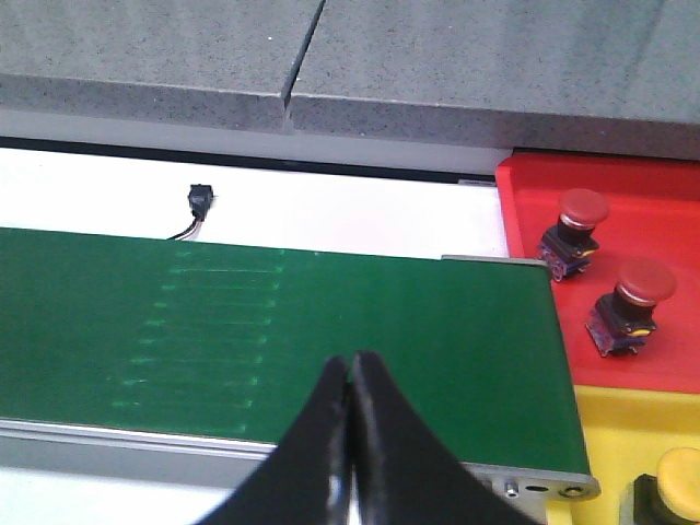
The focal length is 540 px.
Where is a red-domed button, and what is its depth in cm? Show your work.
Location: (584, 207)
Edge pixels: (584, 189), (584, 228)
Span in pixels = 228 - 189 = 39 px
Physical span ≈ 3.2 cm
Depth = focal length * physical span / span in pixels = 540 * 3.2 / 39 = 44.3 cm
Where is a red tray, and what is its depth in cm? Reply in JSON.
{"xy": [652, 196], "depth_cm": 53.3}
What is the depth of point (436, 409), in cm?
31.3
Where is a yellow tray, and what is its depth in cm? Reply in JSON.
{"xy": [630, 426], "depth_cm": 37.3}
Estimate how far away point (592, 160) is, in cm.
51.9
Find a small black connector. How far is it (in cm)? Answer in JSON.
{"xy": [200, 197], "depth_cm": 52.0}
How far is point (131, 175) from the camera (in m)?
0.565
